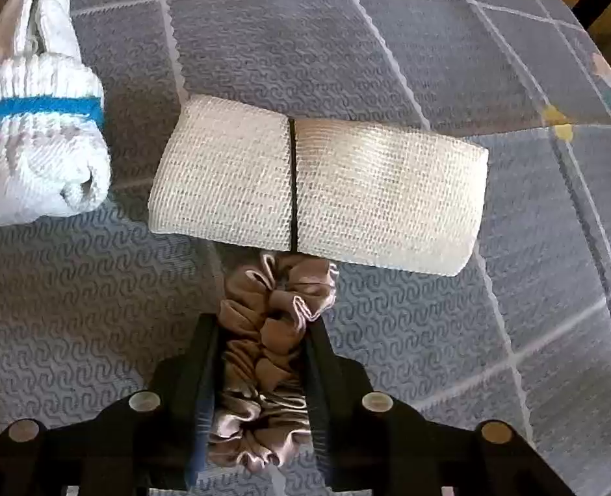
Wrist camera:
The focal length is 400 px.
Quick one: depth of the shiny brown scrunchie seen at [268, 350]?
4.2 in
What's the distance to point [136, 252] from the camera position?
5.0 in
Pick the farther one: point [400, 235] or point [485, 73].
point [485, 73]
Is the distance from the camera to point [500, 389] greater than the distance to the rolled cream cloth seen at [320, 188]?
yes
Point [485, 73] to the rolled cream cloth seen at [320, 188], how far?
6.2 in
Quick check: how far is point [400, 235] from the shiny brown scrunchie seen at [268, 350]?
2.1 in
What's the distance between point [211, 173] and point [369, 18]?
5.8 in
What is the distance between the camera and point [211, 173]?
4.3 in
